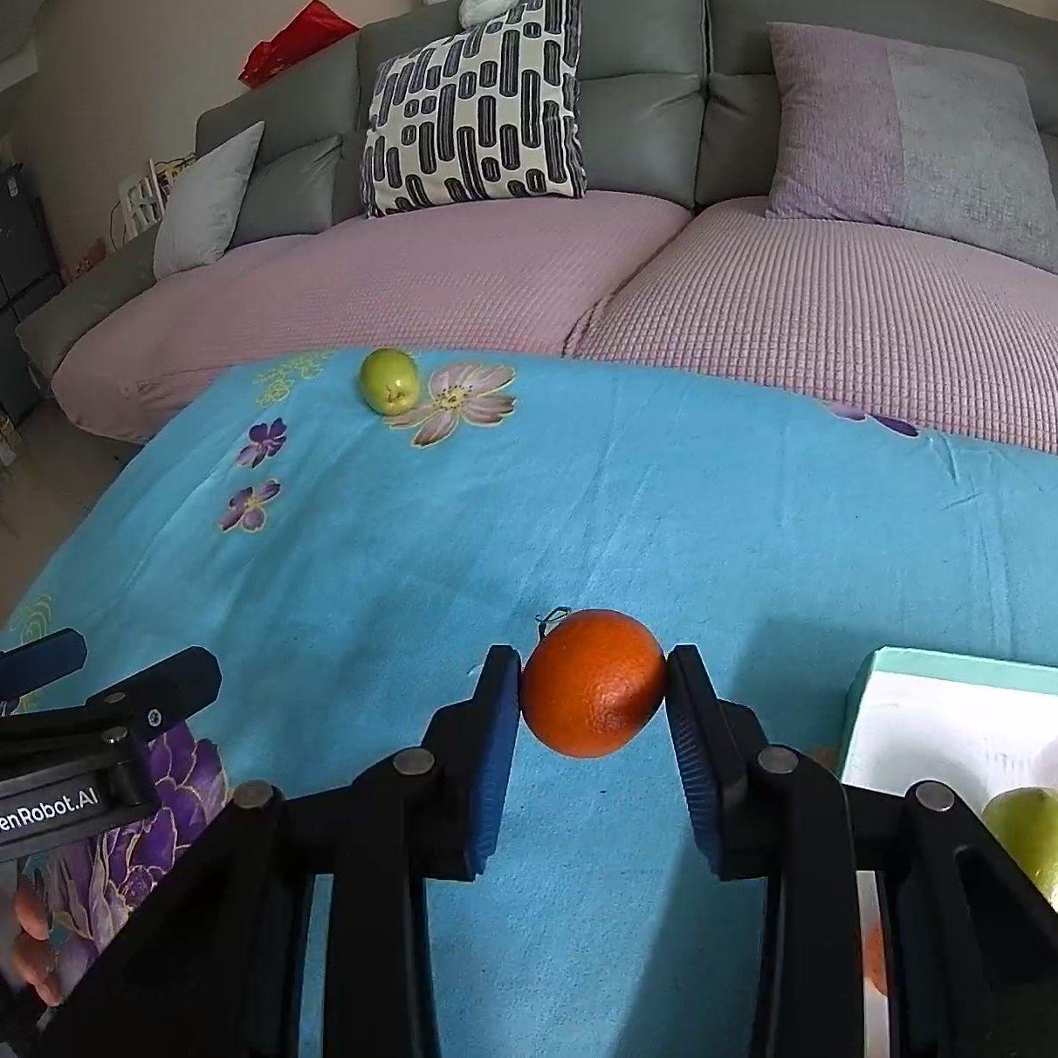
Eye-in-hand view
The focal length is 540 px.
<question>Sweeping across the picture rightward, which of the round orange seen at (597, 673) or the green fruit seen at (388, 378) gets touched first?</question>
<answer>The green fruit.</answer>
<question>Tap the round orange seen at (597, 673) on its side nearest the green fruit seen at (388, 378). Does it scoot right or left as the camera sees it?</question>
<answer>Right.</answer>
